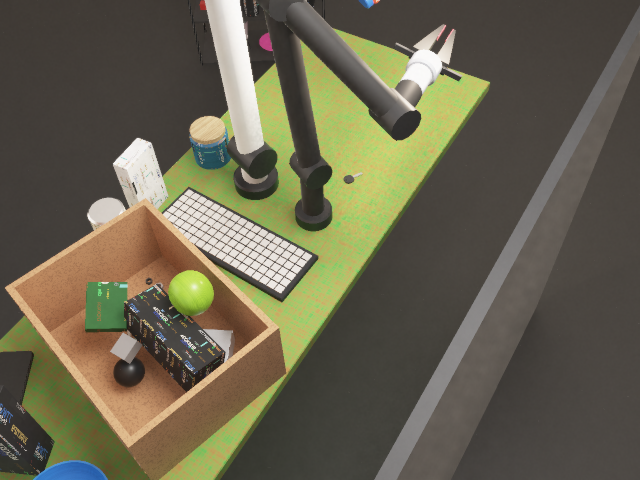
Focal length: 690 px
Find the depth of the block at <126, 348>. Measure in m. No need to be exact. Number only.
1.2
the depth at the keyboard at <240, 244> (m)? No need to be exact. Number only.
1.5
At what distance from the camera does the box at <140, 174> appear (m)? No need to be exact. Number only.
1.4
